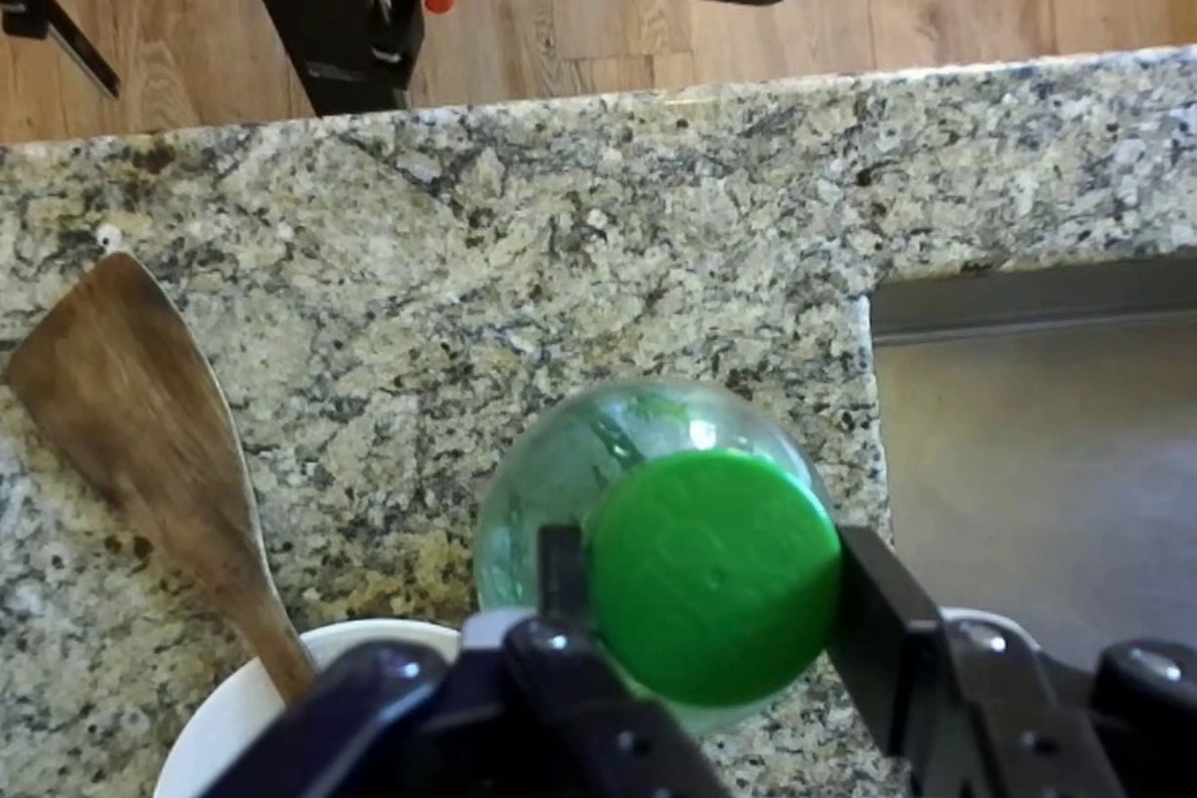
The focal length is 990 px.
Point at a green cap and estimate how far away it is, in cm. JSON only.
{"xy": [710, 528], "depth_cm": 16.2}
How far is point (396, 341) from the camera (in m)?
0.416
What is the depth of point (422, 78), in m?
1.294
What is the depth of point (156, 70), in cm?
132.2
